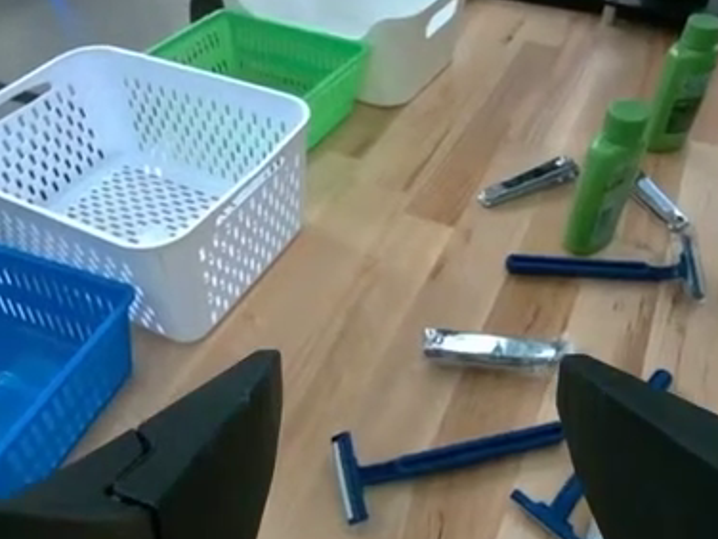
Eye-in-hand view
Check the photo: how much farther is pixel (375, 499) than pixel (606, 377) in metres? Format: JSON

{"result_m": 0.193}

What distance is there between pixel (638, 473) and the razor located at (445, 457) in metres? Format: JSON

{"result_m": 0.221}

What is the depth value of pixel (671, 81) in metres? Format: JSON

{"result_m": 0.438}

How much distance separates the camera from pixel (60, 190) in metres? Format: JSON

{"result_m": 0.437}

